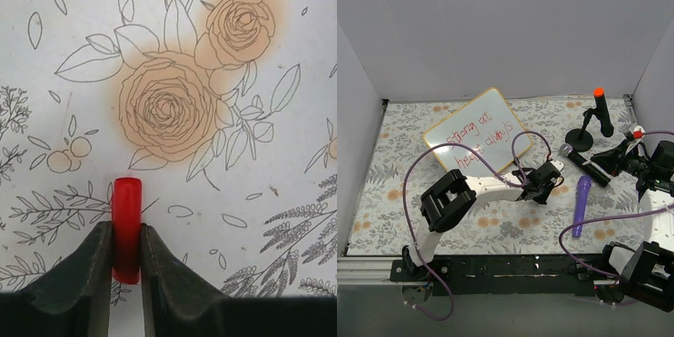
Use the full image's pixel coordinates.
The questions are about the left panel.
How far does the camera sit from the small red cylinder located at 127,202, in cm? Roughly 13.4 centimetres
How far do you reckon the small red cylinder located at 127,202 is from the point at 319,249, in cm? Roughly 9.5 centimetres
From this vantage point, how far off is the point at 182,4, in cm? Roughly 13.7 centimetres
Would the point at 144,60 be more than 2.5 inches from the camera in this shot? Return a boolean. True
